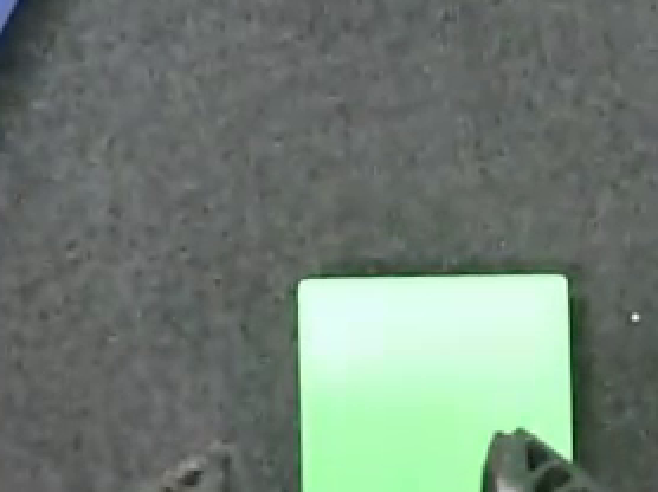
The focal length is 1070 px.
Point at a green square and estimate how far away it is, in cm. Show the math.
Location: (417, 365)
Opposite edges: (302, 414), (572, 410)
Size in pixels = √((572 − 302)² + (414 − 410)²) = 270 px
Real size ≈ 3.5 cm
Distance from the camera = focal length × real size ÷ size in pixels = 1070 × 3.5 ÷ 270 = 13.9 cm
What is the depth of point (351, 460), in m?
0.139
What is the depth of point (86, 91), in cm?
14.9
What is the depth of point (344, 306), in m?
0.140
